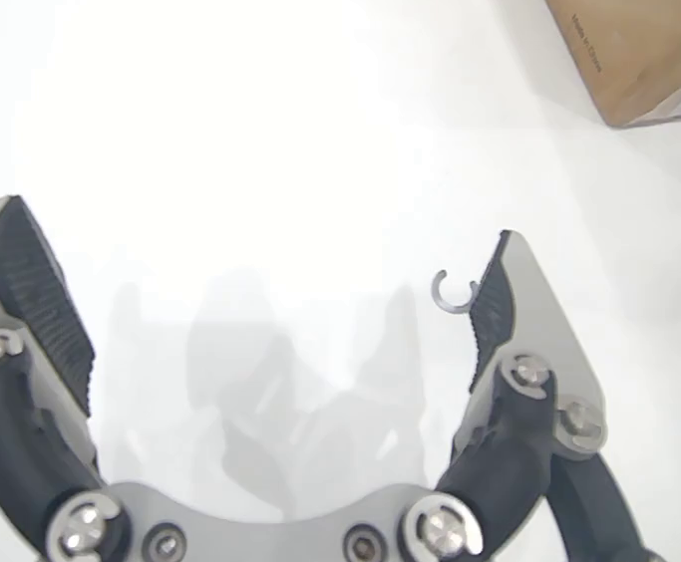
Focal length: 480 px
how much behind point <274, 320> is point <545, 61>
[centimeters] Roughly 4.2 centimeters.
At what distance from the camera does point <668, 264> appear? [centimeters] Maybe 20.6 centimeters.
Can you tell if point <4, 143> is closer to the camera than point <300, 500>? No.
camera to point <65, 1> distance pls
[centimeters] 25.2 centimeters from the camera.
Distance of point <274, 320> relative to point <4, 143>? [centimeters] roughly 17.7 centimeters
